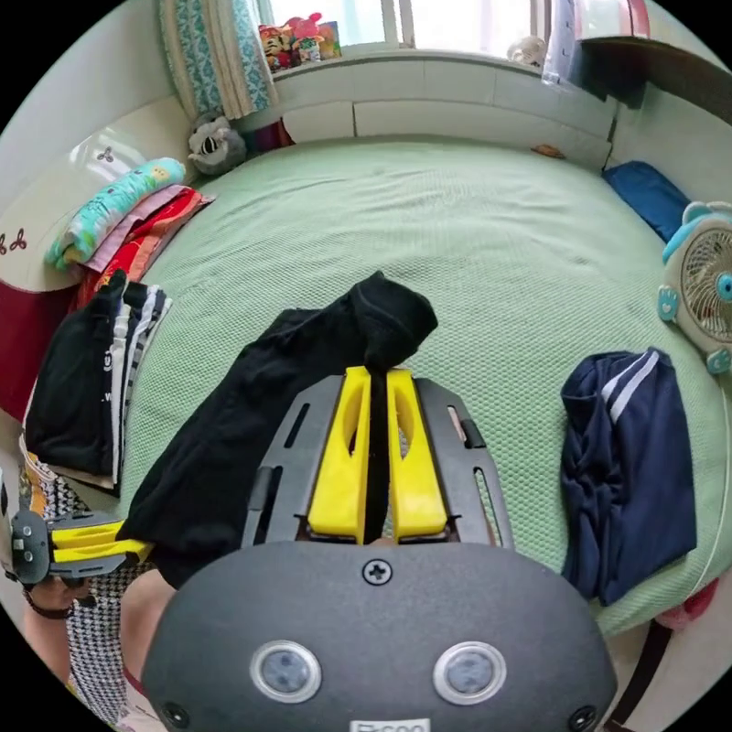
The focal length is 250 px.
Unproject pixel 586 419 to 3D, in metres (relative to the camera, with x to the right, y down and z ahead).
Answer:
(0.239, 0.056, 0.210)

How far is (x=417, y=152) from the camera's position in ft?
2.67

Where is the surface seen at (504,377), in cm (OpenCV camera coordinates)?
(17.0, 1.3, 28.5)

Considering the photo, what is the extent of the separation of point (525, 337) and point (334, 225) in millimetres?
450

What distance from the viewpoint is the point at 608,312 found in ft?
1.01

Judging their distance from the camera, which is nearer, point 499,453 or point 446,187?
point 499,453

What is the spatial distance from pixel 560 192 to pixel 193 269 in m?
1.09

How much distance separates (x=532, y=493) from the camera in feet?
0.71

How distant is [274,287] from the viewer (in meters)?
0.43

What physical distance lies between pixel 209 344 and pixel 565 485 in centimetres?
54.1

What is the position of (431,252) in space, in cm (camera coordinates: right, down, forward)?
(11.4, -20.5, 42.4)

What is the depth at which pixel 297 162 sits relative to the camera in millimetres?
897

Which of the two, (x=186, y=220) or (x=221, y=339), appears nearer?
(x=221, y=339)

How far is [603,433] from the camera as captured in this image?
193mm

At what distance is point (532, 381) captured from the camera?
27.5cm

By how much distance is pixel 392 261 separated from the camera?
1.385 ft

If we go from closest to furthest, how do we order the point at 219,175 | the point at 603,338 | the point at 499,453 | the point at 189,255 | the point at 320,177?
1. the point at 499,453
2. the point at 603,338
3. the point at 189,255
4. the point at 320,177
5. the point at 219,175

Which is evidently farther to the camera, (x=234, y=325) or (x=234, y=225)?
(x=234, y=225)

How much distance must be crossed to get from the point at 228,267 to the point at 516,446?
2.027ft

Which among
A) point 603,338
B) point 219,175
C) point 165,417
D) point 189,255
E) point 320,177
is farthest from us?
point 219,175

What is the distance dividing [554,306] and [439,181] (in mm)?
544

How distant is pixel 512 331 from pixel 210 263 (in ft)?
2.13

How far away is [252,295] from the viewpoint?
0.43 m
